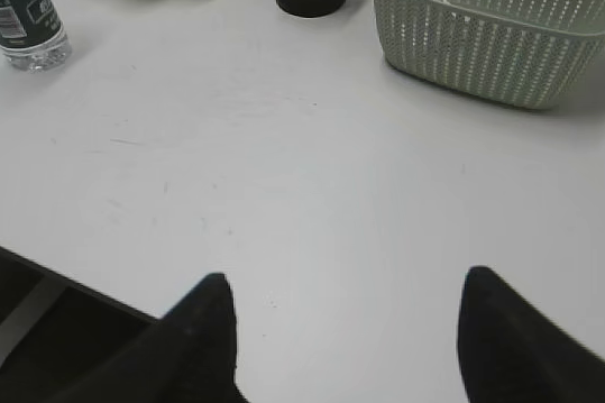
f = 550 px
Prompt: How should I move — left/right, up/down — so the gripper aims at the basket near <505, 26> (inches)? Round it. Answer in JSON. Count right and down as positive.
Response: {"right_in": 5, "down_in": -1}

